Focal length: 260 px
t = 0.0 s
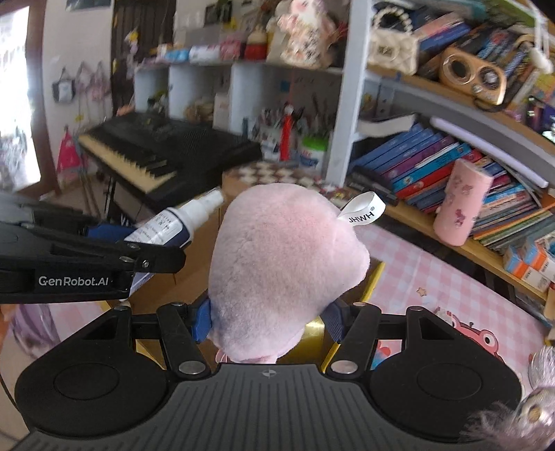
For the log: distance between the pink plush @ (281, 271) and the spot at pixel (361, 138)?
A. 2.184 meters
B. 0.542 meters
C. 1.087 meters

B. 0.542 meters

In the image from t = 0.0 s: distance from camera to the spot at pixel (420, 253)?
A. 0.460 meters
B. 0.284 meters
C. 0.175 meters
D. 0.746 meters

A. 0.460 meters

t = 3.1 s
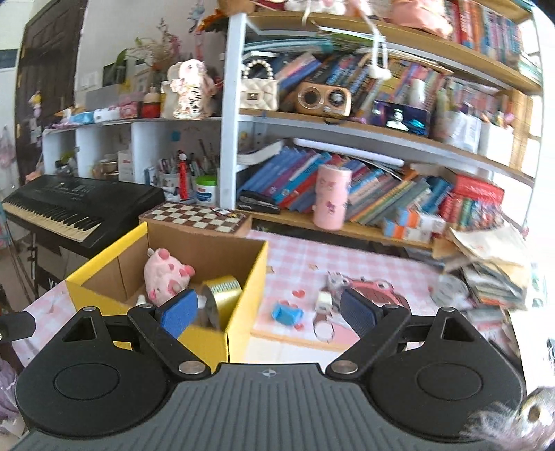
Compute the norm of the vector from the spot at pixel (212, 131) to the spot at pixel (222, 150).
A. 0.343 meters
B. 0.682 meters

A. 0.343 meters

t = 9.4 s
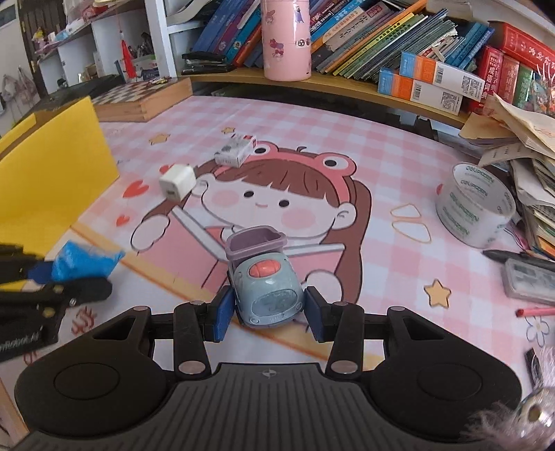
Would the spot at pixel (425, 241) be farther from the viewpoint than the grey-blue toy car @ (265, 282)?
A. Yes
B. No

A. Yes

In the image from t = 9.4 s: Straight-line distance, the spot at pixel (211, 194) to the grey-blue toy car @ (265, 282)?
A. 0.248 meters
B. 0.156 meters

B. 0.156 meters

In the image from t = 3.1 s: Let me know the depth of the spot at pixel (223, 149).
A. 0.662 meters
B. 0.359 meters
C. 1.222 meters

A. 0.662 meters

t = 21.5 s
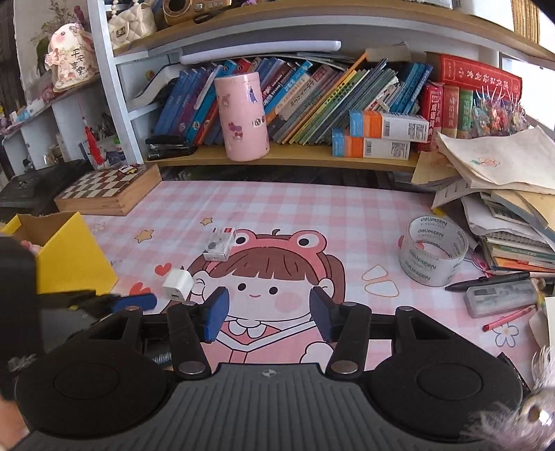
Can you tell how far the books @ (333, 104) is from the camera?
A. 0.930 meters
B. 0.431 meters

B. 0.431 meters

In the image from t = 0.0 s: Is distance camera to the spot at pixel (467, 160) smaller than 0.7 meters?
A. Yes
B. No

A. Yes

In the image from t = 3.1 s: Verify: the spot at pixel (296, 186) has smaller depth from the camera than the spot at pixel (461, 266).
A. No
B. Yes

A. No

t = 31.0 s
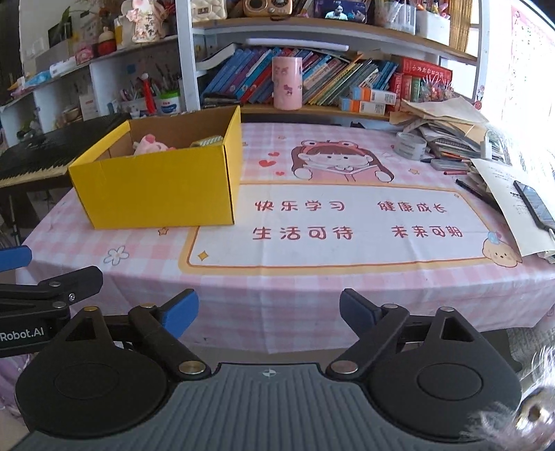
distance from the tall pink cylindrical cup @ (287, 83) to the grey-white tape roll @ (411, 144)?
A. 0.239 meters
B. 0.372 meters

B. 0.372 meters

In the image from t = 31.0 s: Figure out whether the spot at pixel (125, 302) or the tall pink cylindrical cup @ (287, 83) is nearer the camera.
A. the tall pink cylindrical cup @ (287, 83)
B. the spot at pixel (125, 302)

B. the spot at pixel (125, 302)

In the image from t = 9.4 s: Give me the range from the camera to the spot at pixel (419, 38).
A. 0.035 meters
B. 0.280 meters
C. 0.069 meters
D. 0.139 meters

B. 0.280 meters

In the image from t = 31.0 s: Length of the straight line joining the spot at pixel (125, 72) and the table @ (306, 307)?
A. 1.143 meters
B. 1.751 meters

A. 1.143 meters

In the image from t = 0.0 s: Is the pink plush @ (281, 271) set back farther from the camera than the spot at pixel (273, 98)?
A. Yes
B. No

B. No

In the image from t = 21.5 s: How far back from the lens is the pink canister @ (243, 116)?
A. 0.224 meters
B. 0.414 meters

B. 0.414 meters

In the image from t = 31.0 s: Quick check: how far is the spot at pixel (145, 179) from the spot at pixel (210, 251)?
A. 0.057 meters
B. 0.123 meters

B. 0.123 meters

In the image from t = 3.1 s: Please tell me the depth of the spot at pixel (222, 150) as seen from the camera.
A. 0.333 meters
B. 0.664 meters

B. 0.664 meters

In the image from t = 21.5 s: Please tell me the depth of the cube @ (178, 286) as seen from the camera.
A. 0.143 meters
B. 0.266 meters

B. 0.266 meters

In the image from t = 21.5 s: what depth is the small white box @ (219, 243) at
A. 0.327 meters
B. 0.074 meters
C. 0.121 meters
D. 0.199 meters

A. 0.327 meters

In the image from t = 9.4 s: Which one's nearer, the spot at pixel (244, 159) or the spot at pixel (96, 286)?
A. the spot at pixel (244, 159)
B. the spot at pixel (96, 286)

B. the spot at pixel (96, 286)

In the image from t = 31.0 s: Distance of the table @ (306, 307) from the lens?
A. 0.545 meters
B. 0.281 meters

B. 0.281 meters

